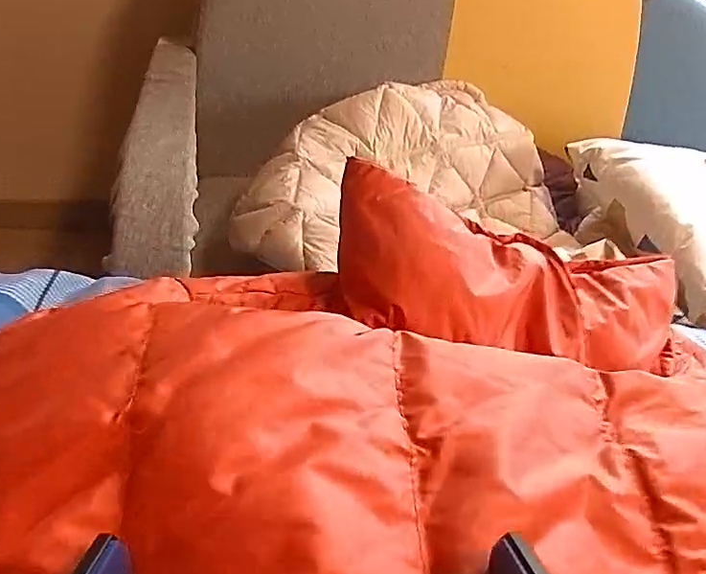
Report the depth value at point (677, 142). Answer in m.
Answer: approx. 1.031 m
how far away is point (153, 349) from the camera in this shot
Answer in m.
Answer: approx. 0.163 m
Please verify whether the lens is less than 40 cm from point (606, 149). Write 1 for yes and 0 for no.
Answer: 0
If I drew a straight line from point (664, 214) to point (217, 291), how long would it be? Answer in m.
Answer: approx. 0.648 m
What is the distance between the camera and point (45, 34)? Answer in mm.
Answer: approx. 993 mm
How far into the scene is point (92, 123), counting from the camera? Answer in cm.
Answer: approx. 111.5 cm
